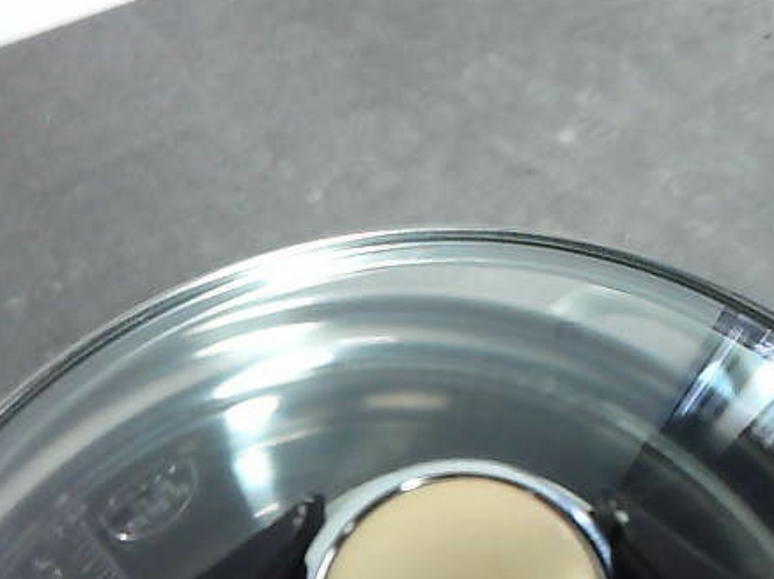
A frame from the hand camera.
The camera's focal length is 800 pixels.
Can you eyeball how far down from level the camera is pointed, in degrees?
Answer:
49 deg.
